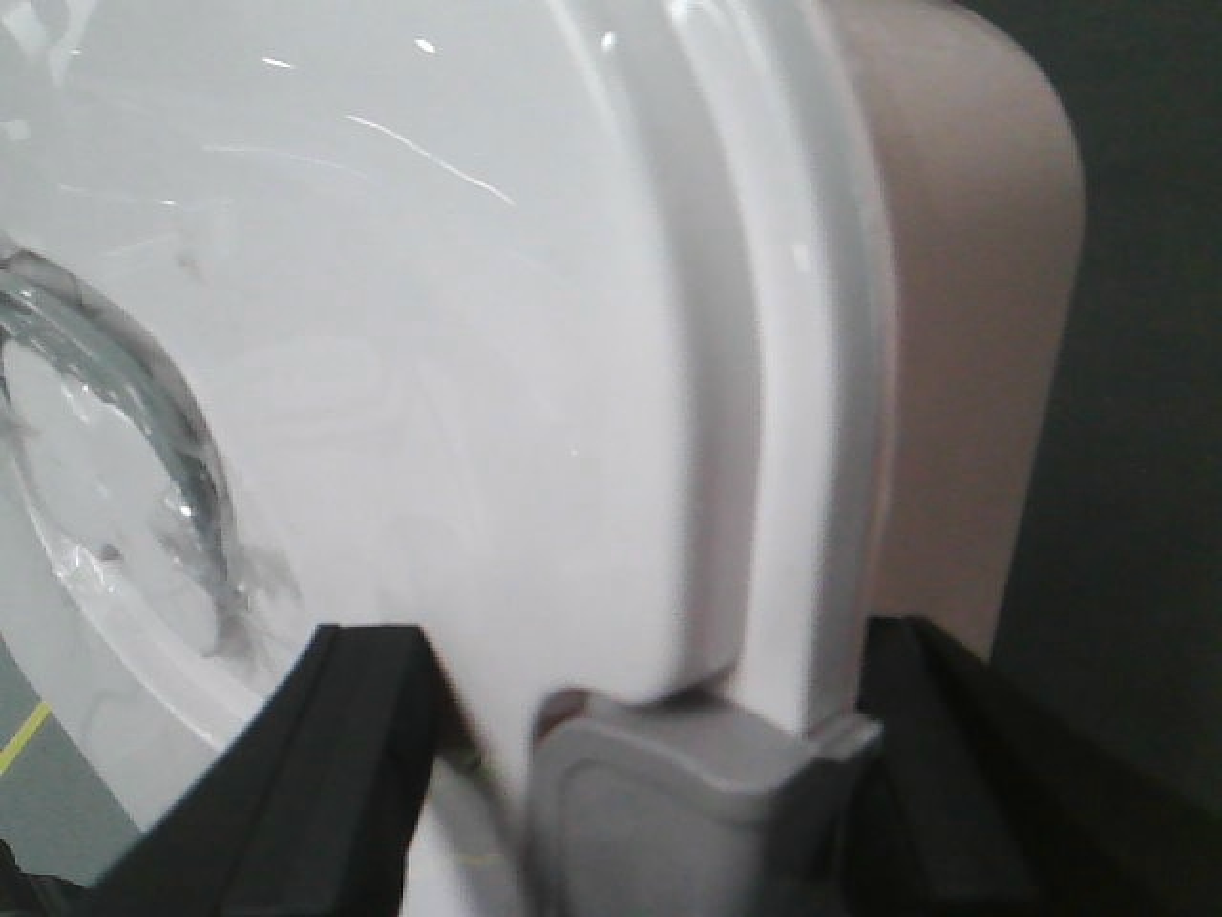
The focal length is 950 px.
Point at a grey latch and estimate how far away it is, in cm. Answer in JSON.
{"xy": [680, 807], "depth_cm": 8.5}
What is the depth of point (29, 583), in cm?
25.6
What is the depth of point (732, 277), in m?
0.079
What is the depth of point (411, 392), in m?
0.104
